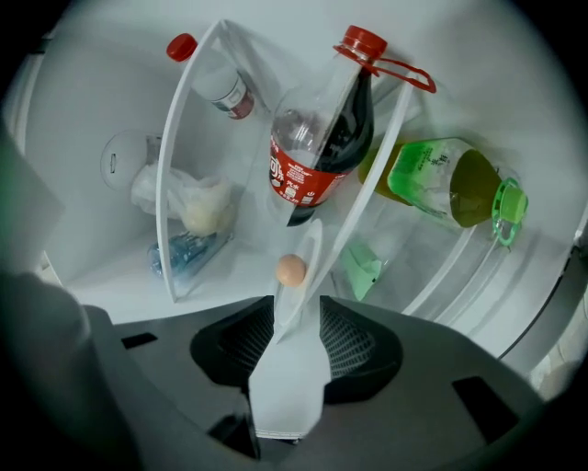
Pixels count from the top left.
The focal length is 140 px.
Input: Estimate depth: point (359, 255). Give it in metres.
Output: 0.315 m
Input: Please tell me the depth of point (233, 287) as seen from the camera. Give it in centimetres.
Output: 28.8 cm
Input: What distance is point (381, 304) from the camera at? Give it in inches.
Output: 14.8 in
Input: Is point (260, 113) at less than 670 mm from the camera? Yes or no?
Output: yes
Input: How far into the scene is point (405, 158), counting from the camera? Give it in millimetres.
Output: 146 mm
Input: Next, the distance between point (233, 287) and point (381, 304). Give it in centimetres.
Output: 44.3 cm
